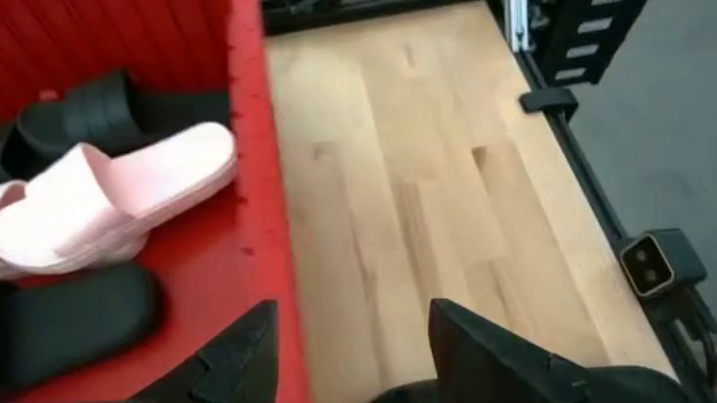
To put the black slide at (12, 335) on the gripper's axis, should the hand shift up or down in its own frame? Down.
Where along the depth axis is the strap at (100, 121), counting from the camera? 17.0 inches.
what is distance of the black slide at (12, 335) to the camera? 15.3 inches.
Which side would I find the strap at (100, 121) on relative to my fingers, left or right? Left.
